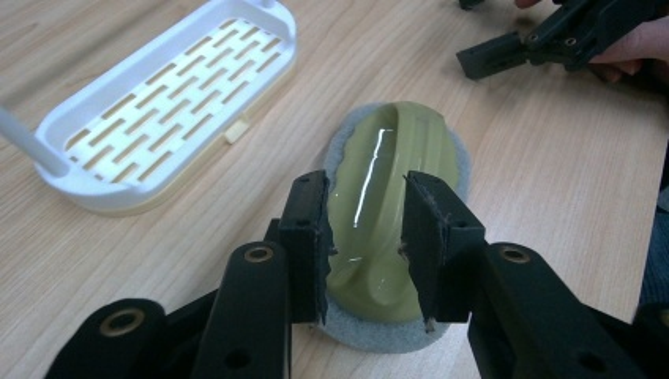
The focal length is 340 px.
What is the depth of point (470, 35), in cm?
27.3
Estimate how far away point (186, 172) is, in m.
0.187
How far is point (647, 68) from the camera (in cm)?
24.8
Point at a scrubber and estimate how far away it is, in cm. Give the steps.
Position in the image: (393, 138)
Endpoints: (395, 352), (397, 103)
Size in pixels = √((397 - 395)² + (352 - 103)²) = 249 px
Real size ≈ 11.5 cm
Distance from the camera = focal length · real size / size in pixels = 340 · 11.5 / 249 = 15.7 cm
